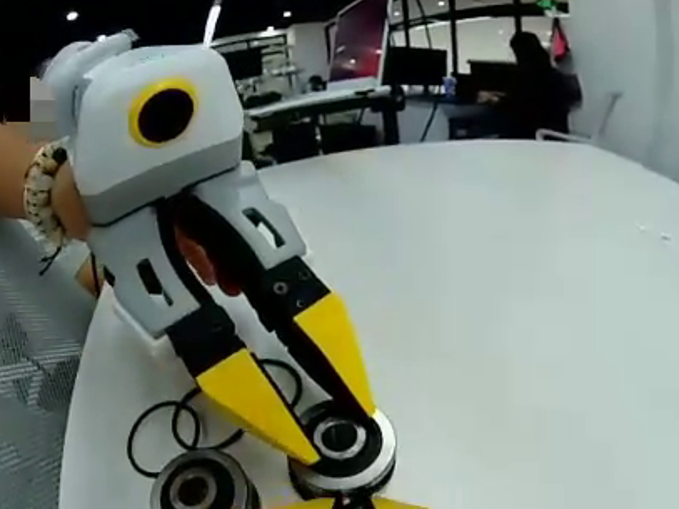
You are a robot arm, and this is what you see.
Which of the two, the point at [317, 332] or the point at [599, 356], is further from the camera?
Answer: point at [599, 356]
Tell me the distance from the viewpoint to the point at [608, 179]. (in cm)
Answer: 45.8
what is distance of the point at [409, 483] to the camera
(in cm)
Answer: 11.3
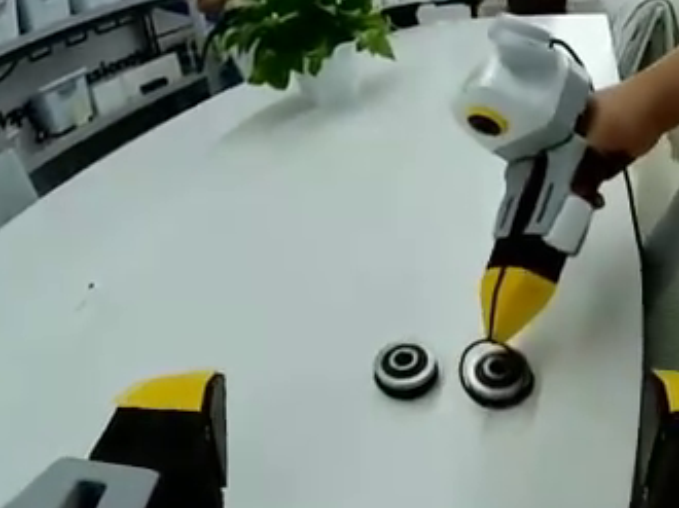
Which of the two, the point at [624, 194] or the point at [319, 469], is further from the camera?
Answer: point at [624, 194]
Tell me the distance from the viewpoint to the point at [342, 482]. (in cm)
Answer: 24.6
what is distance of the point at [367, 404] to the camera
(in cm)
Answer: 29.0
